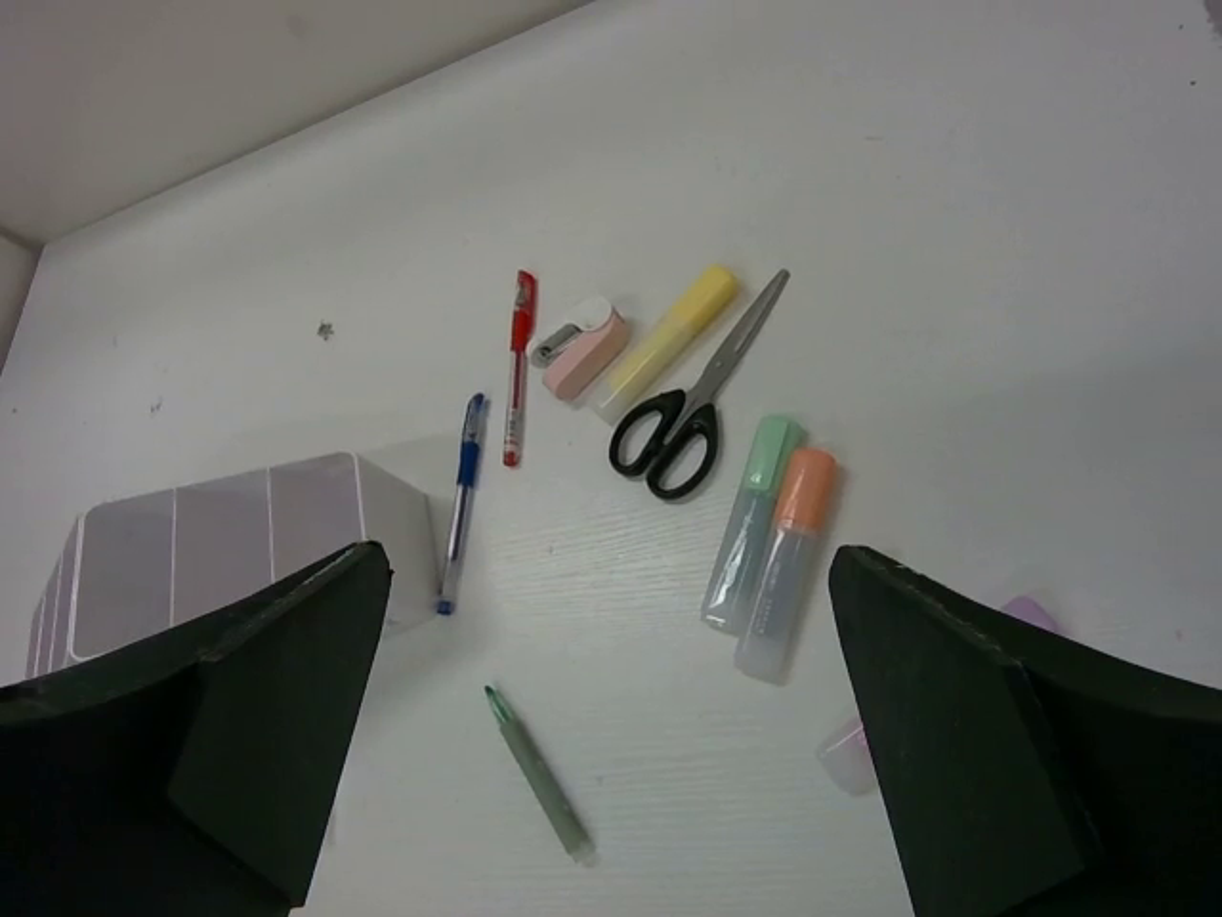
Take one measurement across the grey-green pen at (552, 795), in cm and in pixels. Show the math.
True size ≈ 10.8 cm
Edges: (492, 685), (590, 864)
Size in pixels = sqrt((590 - 492)^2 + (864 - 685)^2) = 204 px
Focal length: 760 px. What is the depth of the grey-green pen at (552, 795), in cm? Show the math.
Depth = focal length * true size / size in pixels = 760 * 10.8 / 204 = 40.2 cm
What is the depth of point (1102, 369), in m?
0.357
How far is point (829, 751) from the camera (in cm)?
34.6
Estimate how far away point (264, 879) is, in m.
0.099
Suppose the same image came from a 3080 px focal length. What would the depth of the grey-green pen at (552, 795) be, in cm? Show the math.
Depth = focal length * true size / size in pixels = 3080 * 10.8 / 204 = 163.1 cm
